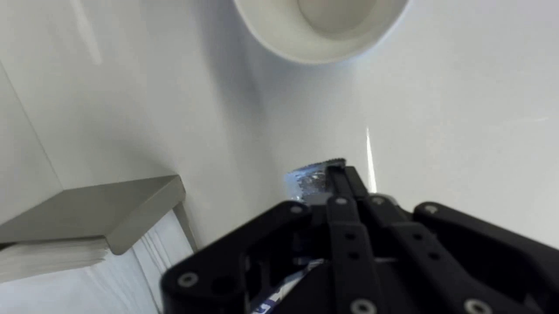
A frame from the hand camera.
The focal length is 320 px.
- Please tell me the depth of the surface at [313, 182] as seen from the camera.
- 17 centimeters
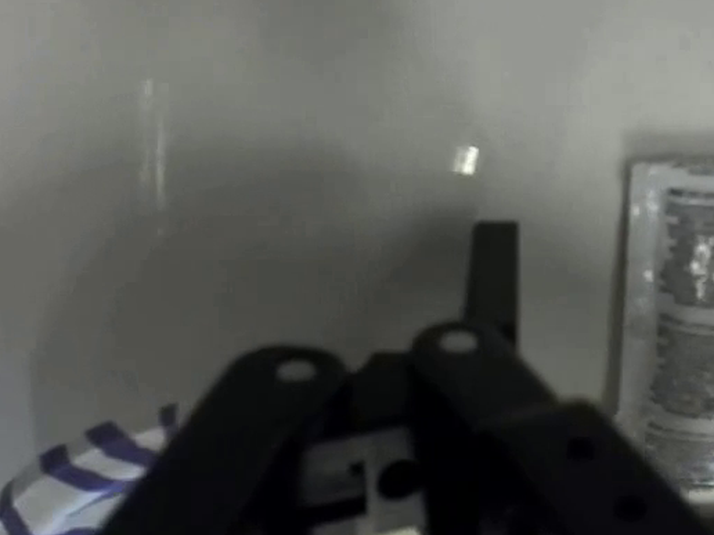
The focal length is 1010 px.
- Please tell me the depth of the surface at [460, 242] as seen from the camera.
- 18 centimeters
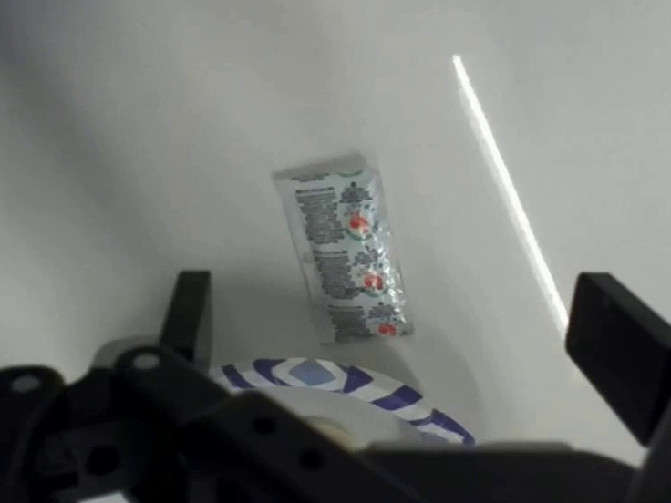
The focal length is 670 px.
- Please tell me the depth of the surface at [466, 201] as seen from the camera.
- 24 centimeters
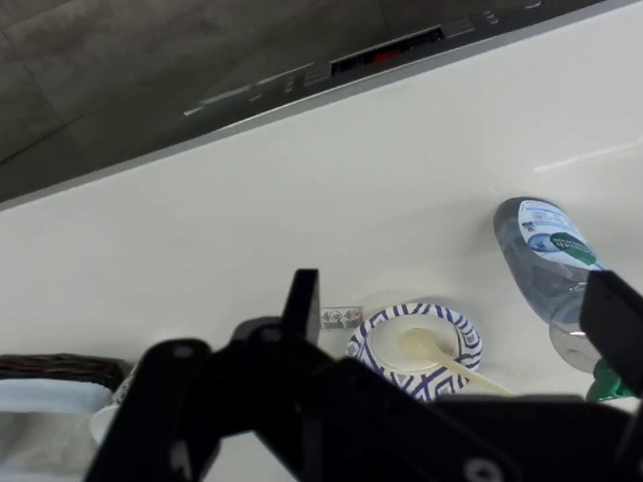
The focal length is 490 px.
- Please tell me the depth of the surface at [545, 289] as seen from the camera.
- 37 centimeters
